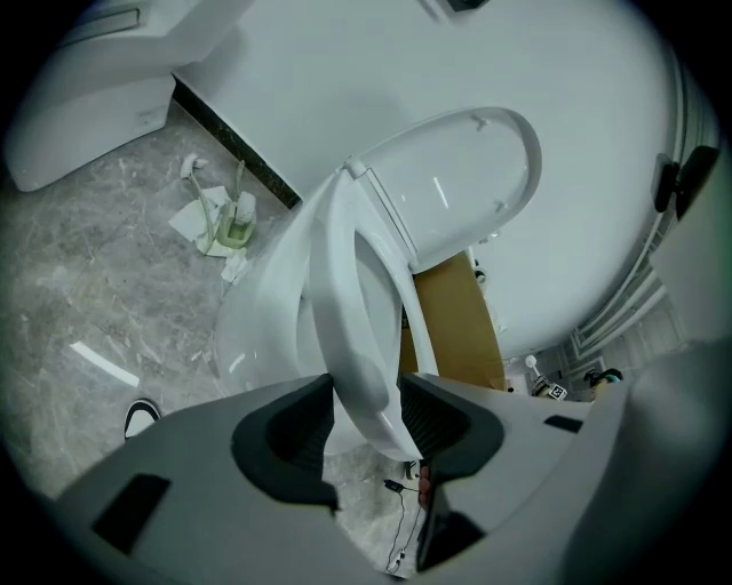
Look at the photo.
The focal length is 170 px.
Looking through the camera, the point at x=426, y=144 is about 33.1 centimeters away.
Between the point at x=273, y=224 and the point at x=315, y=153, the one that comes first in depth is the point at x=315, y=153.
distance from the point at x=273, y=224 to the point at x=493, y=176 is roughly 84.1 centimeters
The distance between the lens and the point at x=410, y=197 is 43.4 centimeters.
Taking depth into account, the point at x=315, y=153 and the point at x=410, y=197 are 46.2 centimeters apart.
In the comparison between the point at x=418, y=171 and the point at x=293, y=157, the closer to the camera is the point at x=418, y=171.
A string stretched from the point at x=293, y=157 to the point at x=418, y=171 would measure 54.3 centimeters.
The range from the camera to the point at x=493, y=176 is 37.2 centimeters.
